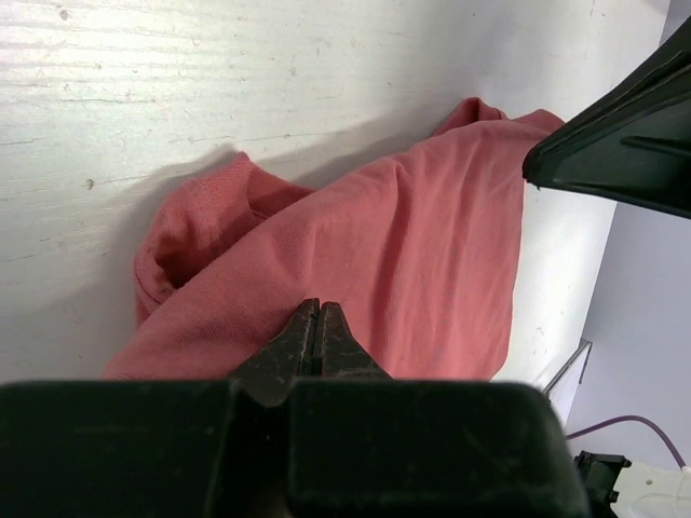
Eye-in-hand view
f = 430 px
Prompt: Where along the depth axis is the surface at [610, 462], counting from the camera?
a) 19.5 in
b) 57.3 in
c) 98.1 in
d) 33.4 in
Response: a

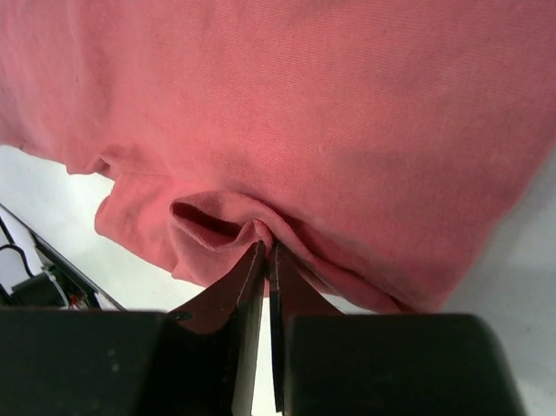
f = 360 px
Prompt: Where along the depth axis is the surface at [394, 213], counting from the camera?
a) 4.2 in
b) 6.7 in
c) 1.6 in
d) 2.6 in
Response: a

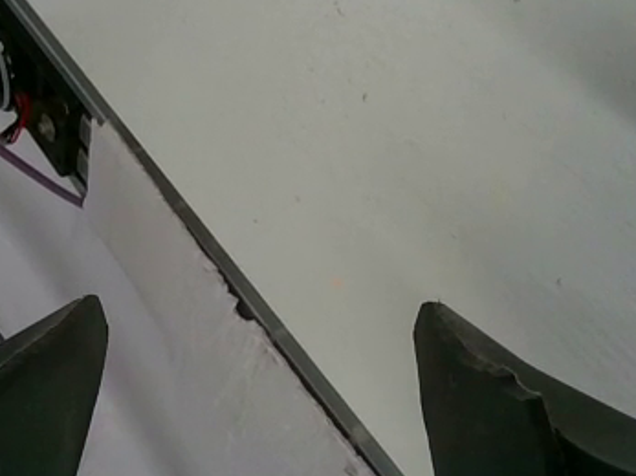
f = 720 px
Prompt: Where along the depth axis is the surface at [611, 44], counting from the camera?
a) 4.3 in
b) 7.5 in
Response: b

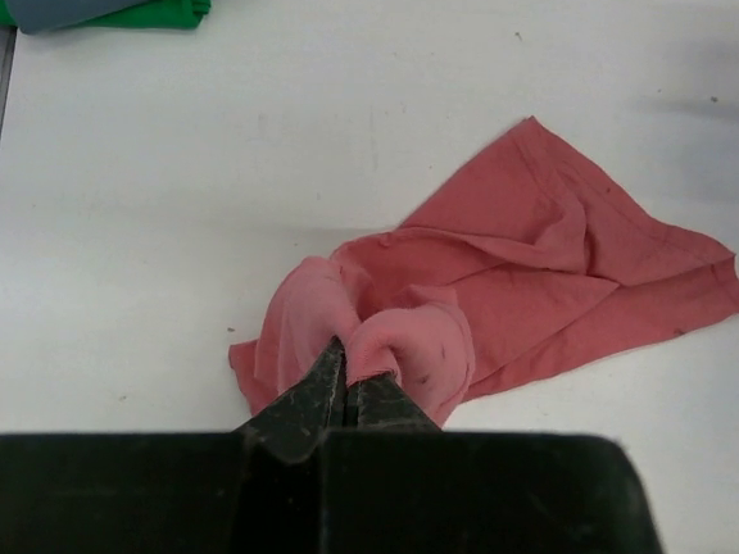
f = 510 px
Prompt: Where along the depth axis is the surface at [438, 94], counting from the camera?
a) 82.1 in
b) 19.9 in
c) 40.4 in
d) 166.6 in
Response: b

